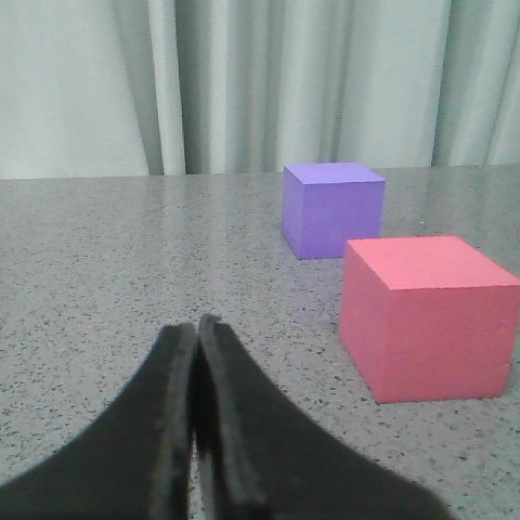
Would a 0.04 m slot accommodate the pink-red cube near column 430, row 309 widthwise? Nope.
